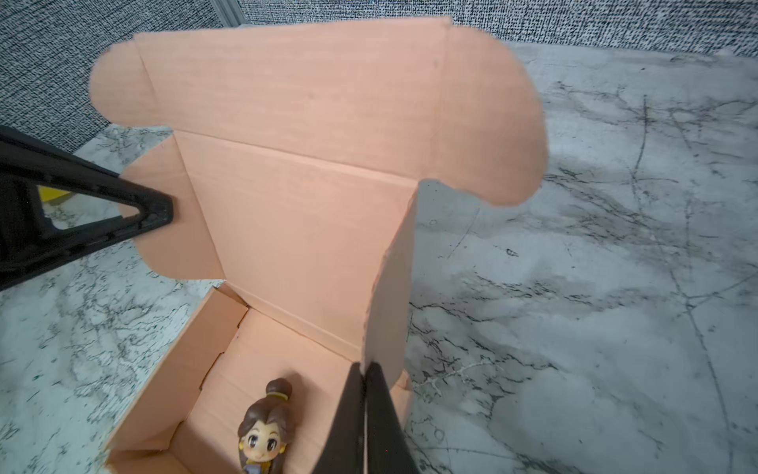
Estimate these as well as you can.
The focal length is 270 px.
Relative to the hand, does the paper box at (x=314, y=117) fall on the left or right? left
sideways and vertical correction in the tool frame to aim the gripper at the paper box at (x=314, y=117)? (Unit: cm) 2.0 left; 7.9 up
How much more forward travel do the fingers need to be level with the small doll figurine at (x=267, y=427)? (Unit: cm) 2.0
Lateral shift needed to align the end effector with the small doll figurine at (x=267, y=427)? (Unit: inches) 2.2 left
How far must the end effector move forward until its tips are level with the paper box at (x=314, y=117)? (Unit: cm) 3.9
